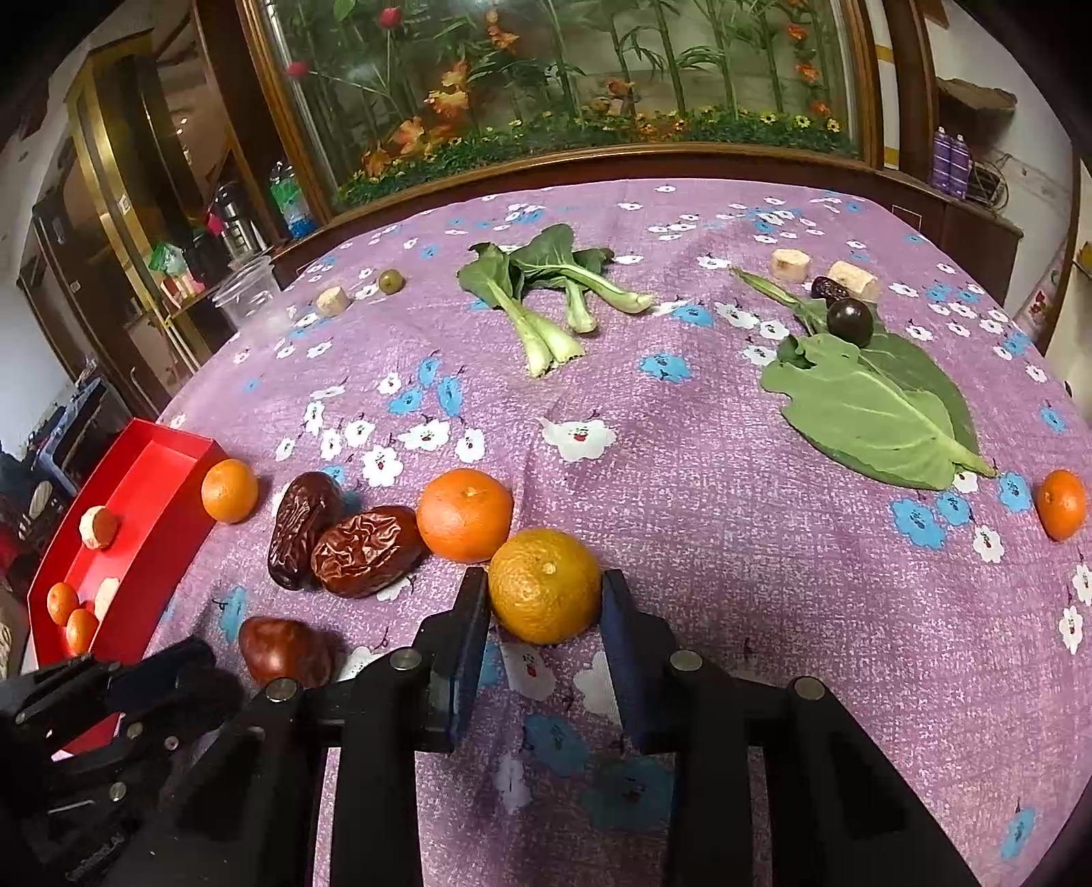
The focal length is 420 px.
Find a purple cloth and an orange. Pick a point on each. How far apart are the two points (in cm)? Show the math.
Purple cloth: pixel (783, 565), depth ≈ 11.9 cm
Orange: pixel (544, 577), depth ≈ 10.8 cm
Offset across the image ≈ 7.9 cm
Depth offset = 11.9 - 10.8 = 1.1 cm
Total distance = sqrt(offset across the image^2 + depth offset^2) = sqrt(7.9^2 + 1.1^2) = 8.0 cm
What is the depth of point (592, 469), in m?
0.14
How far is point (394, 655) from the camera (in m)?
0.08
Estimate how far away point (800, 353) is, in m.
0.17
